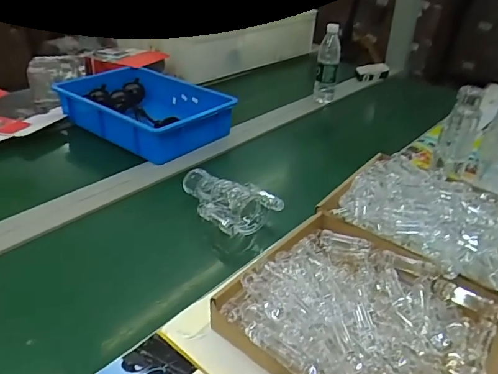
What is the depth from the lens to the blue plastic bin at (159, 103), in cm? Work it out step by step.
Edge pixels: (54, 84), (221, 137)
Real size across the view ≈ 45.2 cm
Size in the image = √((221 - 54)² + (137 - 84)²) = 175 px
Focal length ≈ 420 px
Distance = focal length · real size / size in the image = 420 · 45.2 / 175 = 108.5 cm
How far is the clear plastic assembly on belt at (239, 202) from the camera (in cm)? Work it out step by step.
Edge pixels: (182, 180), (263, 222)
Real size across the view ≈ 17.1 cm
Size in the image = √((263 - 182)² + (222 - 180)²) = 91 px
Distance = focal length · real size / size in the image = 420 · 17.1 / 91 = 78.9 cm
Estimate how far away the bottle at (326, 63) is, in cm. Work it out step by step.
Edge pixels: (333, 23), (322, 104)
Real size across the view ≈ 25.7 cm
Size in the image = √((333 - 322)² + (104 - 23)²) = 82 px
Distance = focal length · real size / size in the image = 420 · 25.7 / 82 = 131.6 cm
